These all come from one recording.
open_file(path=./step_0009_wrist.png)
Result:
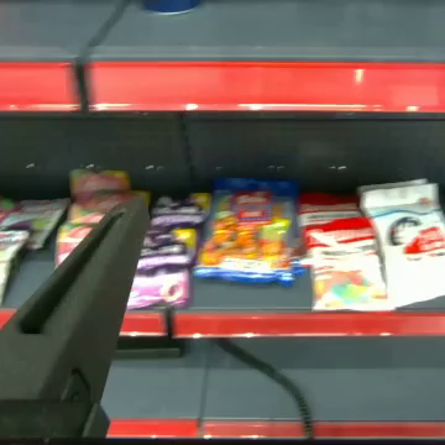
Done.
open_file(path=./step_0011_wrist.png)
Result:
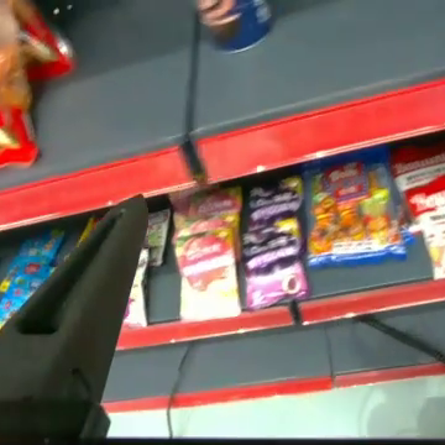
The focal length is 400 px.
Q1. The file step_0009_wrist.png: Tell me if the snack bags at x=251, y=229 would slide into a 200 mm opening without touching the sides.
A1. yes

